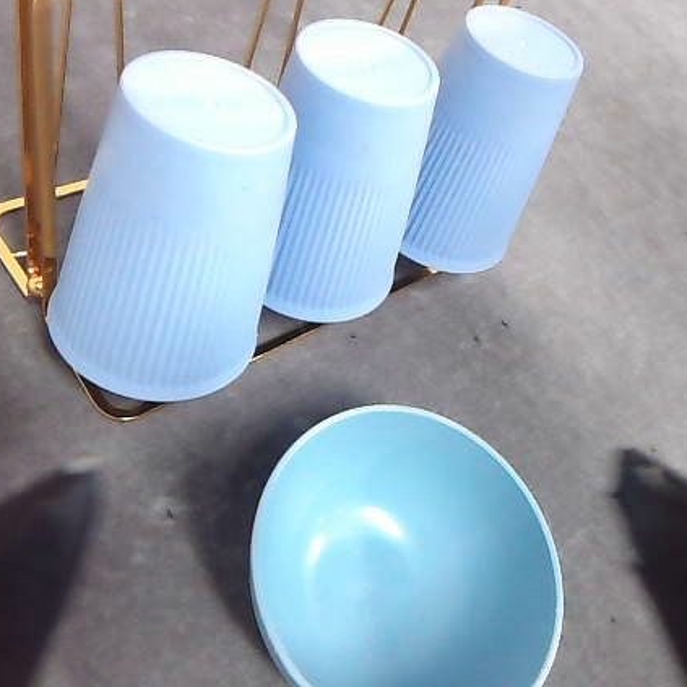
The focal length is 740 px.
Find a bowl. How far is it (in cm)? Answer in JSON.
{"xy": [405, 561], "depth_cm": 31.2}
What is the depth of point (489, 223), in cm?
35.5
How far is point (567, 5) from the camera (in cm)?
67.9
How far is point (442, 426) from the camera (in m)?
0.304
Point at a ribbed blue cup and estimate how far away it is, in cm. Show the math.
Position in the image: (156, 304)
Edge pixels: (129, 397), (233, 64)
Span in the image = √((233 - 129)² + (397 - 64)²) = 349 px
Real span ≈ 12.6 cm
Depth = focal length × real span / span in the image = 740 × 12.6 / 349 = 26.7 cm
